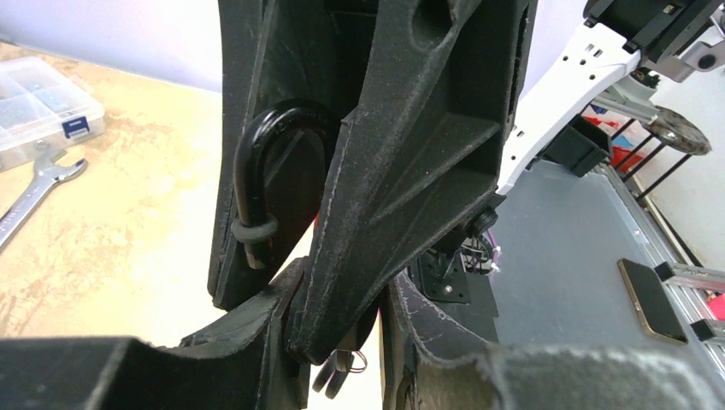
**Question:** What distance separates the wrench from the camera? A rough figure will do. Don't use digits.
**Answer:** forty-one centimetres

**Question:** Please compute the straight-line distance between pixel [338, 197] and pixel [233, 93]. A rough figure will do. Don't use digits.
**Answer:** four centimetres

